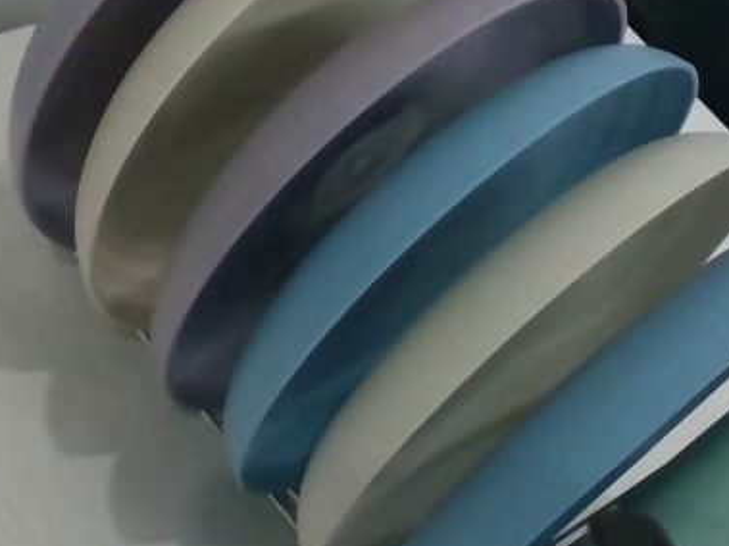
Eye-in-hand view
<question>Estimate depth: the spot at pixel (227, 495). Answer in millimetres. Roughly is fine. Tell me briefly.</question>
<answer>About 460 mm.</answer>
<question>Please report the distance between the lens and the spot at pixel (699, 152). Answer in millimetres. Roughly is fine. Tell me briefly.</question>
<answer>About 342 mm from the camera.</answer>
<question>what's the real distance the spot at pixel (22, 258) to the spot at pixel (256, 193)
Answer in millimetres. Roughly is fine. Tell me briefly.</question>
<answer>The distance is about 178 mm.</answer>
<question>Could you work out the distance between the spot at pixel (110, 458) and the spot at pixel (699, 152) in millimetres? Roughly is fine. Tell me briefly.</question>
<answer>About 243 mm.</answer>
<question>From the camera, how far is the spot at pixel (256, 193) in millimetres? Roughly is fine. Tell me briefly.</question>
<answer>I'd say 336 mm.</answer>
